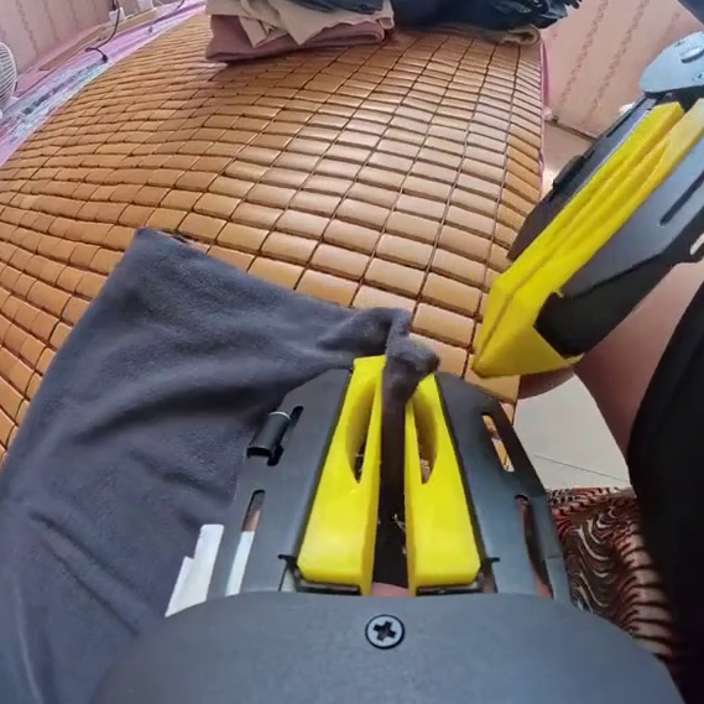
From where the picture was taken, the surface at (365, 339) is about 13.4 centimetres away.
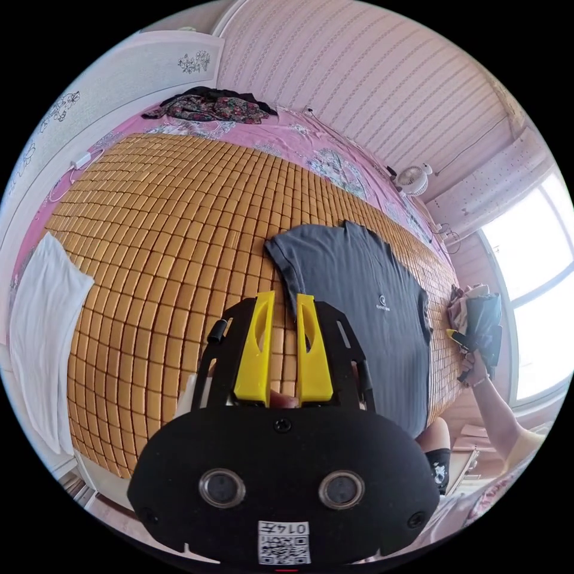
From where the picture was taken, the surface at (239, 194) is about 31.9 centimetres away.
